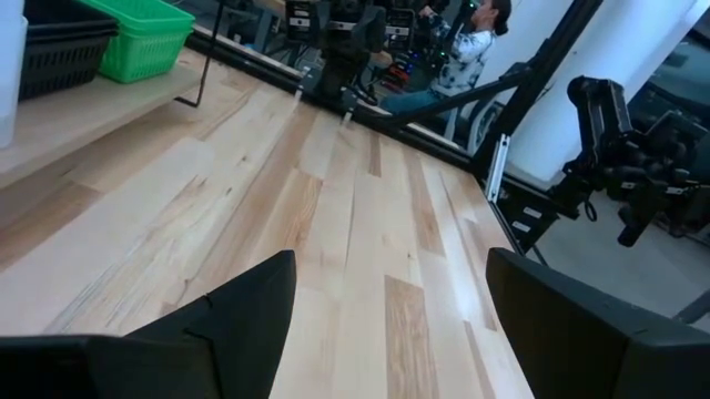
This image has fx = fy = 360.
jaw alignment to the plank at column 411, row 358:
right: 34 mm; down: 171 mm
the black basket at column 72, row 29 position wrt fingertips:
left: 237 mm; up: 89 mm; forward: 214 mm
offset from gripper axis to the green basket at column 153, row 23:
left: 215 mm; up: 103 mm
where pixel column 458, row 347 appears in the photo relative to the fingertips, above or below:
below
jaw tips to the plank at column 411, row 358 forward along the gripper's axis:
143 mm
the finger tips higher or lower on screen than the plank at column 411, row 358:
higher
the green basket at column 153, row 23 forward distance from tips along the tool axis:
296 mm
